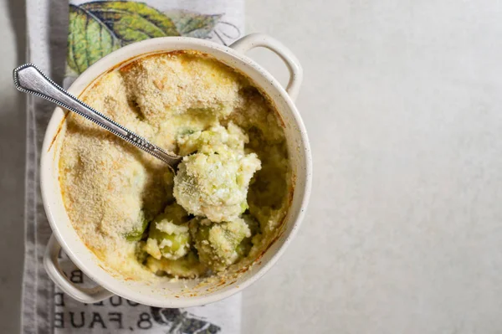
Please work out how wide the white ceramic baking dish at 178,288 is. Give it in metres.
0.158 metres
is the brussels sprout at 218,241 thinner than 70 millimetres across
Yes
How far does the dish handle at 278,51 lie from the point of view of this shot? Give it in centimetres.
46.1 centimetres
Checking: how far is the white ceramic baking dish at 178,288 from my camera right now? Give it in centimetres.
47.5 centimetres
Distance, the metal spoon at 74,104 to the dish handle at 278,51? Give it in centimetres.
12.4 centimetres
